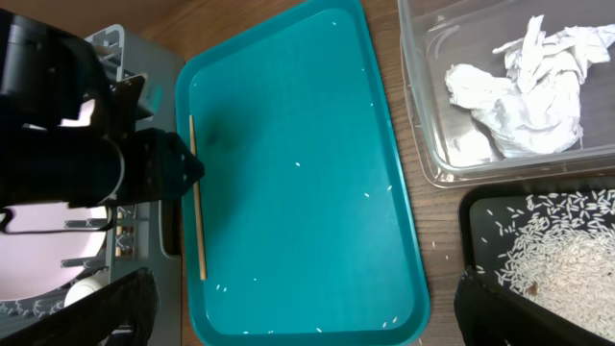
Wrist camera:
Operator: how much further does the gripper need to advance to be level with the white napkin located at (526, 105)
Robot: Around 18.8 cm to go.
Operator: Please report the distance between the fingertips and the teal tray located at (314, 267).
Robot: Close to 27.5 cm.
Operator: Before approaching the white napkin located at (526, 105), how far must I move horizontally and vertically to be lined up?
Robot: Correction is 18.4 cm right and 1.4 cm up.
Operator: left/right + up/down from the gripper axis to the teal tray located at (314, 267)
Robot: It's 1.0 cm right and 17.8 cm down in the gripper's frame.
